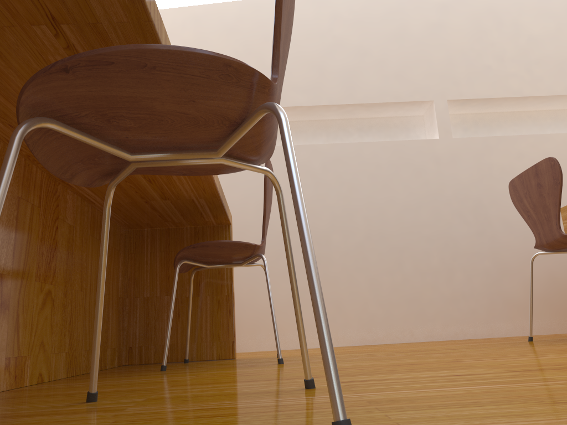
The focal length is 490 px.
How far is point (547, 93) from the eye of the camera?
3.14 meters

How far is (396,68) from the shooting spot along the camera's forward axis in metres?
3.16

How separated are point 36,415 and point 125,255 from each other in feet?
4.68

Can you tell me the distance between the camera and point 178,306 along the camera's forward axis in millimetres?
2021

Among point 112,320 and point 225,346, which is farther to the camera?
point 225,346

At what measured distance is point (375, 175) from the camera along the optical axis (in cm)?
298

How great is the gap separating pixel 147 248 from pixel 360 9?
2.20 metres

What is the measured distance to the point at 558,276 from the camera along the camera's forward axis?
2.85 metres

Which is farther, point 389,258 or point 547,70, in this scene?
point 547,70

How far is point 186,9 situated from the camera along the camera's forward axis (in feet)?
10.6

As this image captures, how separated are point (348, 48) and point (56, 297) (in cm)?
246

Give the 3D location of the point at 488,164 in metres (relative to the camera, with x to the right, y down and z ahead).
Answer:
(1.26, -0.30, 3.01)

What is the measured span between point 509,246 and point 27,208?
258 cm

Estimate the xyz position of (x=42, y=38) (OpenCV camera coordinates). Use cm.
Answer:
(-37, -27, 76)

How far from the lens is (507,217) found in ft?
9.62

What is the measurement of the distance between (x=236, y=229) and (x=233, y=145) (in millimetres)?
2207

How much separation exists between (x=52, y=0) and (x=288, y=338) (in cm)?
232

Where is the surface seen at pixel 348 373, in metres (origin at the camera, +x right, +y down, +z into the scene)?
(0.14, 0.34, 1.04)

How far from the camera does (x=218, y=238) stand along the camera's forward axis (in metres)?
2.09

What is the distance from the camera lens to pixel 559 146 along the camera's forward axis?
10.0 feet

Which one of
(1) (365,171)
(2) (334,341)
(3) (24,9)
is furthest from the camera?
(1) (365,171)

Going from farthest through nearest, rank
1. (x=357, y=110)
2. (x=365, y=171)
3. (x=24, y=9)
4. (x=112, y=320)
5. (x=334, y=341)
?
(x=357, y=110) → (x=365, y=171) → (x=334, y=341) → (x=112, y=320) → (x=24, y=9)

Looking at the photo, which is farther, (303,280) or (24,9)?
(303,280)
